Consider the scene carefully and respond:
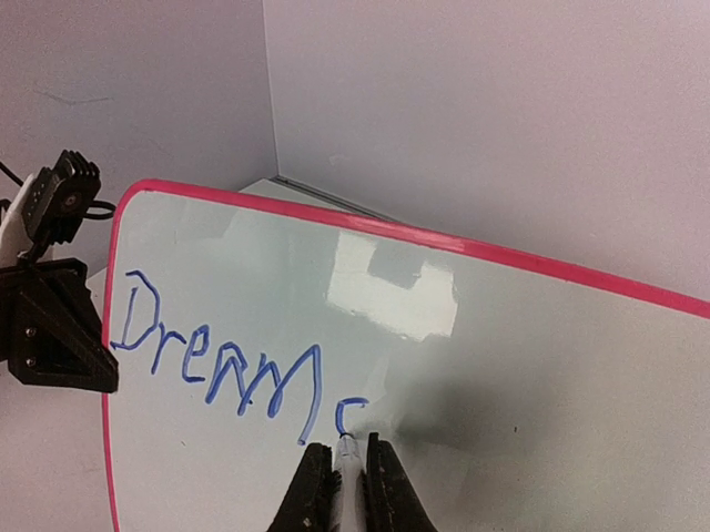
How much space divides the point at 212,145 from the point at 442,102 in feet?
1.339

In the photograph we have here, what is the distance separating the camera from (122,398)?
0.180 metres

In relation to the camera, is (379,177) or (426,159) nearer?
(426,159)

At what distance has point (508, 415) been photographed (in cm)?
11.9

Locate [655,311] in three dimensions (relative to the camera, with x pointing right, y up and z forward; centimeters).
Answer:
(10.7, -1.6, 10.2)

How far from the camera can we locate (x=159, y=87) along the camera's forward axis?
20.26 inches

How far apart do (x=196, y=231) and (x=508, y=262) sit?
0.127 m

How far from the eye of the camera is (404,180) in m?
0.603

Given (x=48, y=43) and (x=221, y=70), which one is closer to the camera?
(x=48, y=43)

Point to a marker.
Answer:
(347, 452)

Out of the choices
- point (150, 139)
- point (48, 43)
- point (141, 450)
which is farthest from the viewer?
point (150, 139)

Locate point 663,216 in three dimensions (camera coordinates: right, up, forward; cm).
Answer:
(39.0, 6.0, 35.5)

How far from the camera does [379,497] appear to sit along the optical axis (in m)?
0.066

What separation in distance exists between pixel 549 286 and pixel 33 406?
0.527 m

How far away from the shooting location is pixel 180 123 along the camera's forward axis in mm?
575

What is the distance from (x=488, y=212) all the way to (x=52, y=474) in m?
0.650

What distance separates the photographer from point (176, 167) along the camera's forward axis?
0.607m

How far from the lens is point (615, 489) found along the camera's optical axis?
104mm
